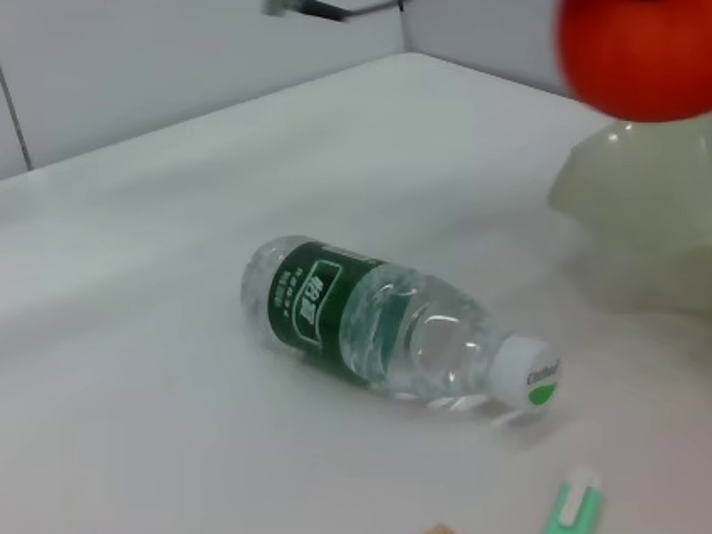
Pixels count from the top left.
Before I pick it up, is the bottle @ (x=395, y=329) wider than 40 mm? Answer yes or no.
yes

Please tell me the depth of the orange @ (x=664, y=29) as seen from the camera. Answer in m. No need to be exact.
around 0.43 m

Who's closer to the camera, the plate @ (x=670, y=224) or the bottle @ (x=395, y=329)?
the bottle

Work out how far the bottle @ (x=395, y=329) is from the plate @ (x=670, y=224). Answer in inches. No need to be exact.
around 9 in

